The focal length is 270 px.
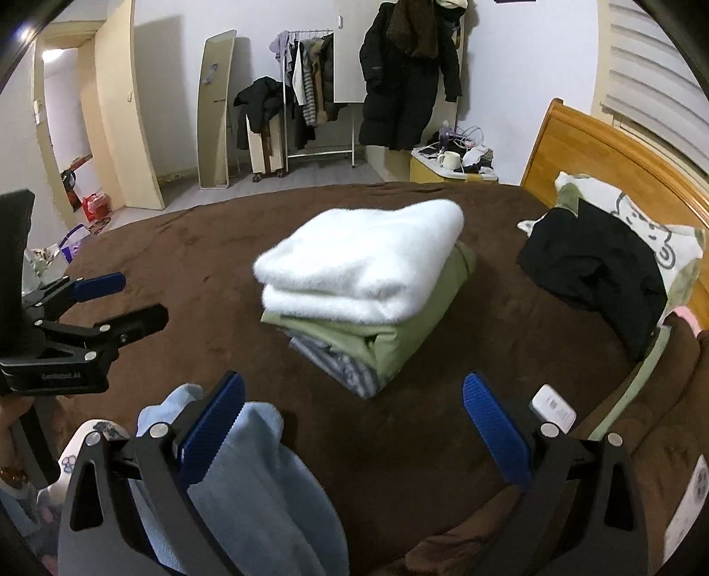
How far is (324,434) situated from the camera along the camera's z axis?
37.7 cm

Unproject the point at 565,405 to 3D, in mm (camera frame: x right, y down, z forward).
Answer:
(394, 191, 358)

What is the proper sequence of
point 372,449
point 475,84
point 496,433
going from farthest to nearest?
point 475,84 > point 372,449 > point 496,433

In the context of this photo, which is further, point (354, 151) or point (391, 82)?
point (354, 151)

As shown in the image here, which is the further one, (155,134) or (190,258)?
(155,134)

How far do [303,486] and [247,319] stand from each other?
1.076ft

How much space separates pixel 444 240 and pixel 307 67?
1.81 metres

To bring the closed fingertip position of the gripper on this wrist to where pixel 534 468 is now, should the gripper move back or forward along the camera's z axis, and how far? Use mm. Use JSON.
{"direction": "back", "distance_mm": 72}

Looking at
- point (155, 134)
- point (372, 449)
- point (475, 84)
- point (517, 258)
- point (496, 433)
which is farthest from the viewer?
point (155, 134)

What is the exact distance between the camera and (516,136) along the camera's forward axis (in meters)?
0.97

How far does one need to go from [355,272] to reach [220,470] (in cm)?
27.4

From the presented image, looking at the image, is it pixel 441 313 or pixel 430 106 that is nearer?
pixel 441 313

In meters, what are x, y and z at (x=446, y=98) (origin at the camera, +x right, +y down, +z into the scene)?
(0.578, -1.203, 1.230)

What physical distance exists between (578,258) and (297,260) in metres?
0.60

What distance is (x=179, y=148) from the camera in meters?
1.81

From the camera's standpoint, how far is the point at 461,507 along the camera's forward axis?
289 millimetres

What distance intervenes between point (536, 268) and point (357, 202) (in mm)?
530

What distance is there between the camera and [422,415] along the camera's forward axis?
39.4 cm

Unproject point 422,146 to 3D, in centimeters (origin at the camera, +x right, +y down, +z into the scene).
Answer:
(44.6, -93.1, 143.3)

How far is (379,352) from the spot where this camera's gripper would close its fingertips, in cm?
22.4

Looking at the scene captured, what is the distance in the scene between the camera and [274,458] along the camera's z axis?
13.13 inches

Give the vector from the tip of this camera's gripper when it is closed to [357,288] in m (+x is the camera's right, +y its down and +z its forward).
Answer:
(0.009, -0.050, 0.190)

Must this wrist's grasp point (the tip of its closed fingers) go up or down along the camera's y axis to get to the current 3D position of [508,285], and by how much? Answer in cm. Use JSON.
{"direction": "up", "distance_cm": 7.3}

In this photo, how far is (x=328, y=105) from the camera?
1526mm

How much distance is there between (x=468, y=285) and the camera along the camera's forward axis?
0.57m

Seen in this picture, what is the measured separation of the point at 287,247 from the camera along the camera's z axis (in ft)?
1.28

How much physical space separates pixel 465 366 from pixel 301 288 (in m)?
0.31
